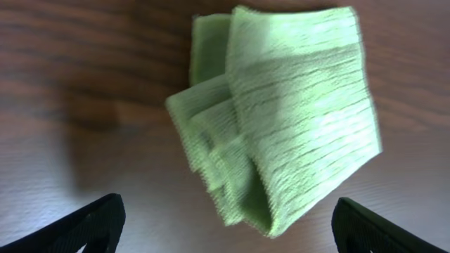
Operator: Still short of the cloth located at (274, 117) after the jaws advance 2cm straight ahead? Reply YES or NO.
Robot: YES
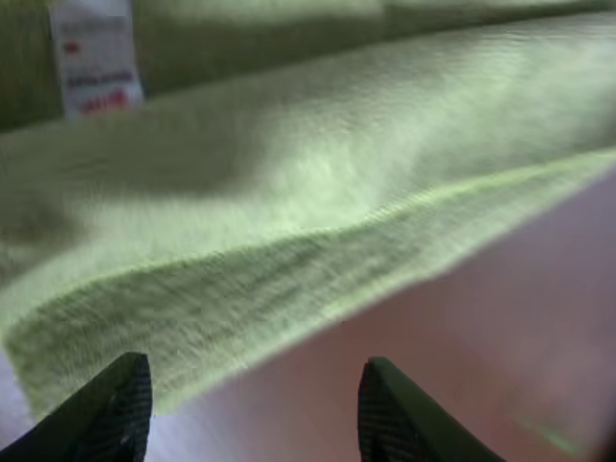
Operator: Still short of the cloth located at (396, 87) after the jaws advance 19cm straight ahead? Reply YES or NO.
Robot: NO
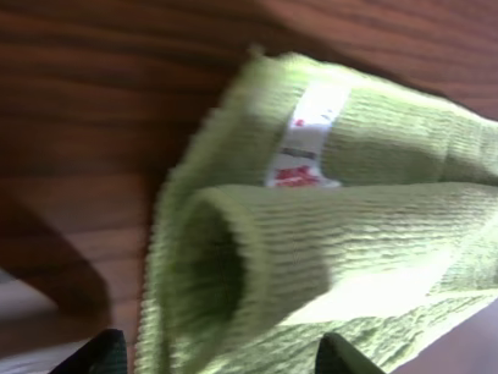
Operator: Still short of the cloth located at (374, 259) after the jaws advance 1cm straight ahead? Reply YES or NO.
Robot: YES
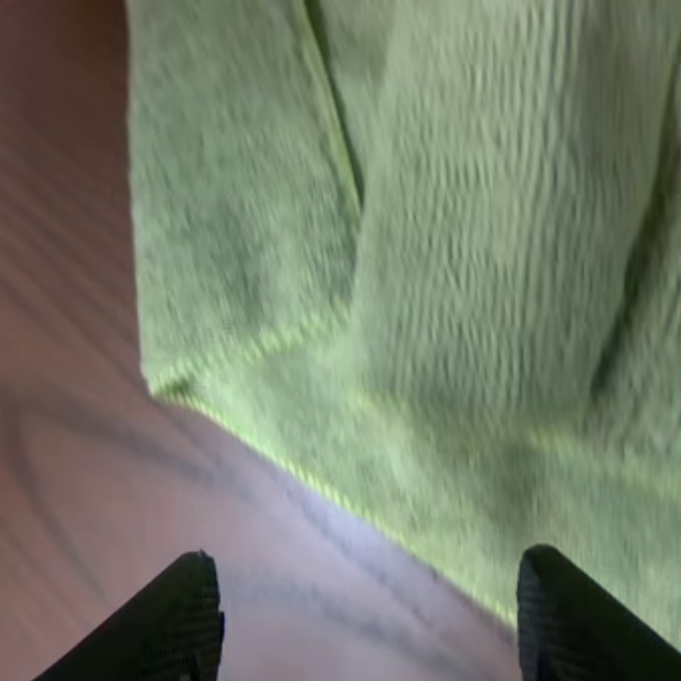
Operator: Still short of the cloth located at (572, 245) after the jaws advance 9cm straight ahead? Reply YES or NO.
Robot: NO
